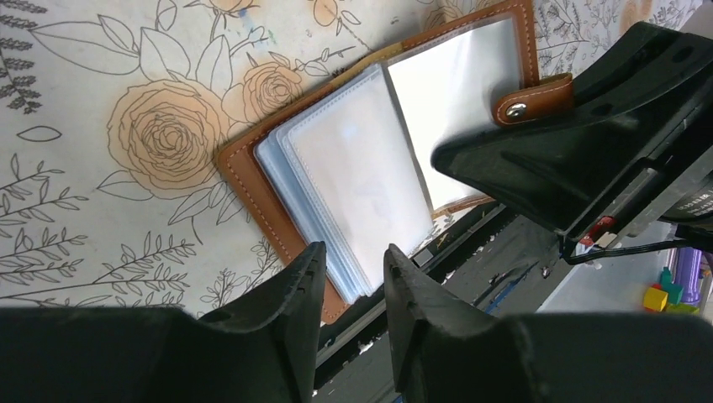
Operator: Dragging the wallet at 471,94 to the left in the image: away from the centre or toward the centre?
Robot: toward the centre
Operator: If this photo were flipped horizontally, which side would the card holder at 239,165 be on, right or left?
Robot: right
Operator: Does hugging the left side of the frame give less or more clearance from the card holder at 239,165 than hugging the right side?
Robot: less
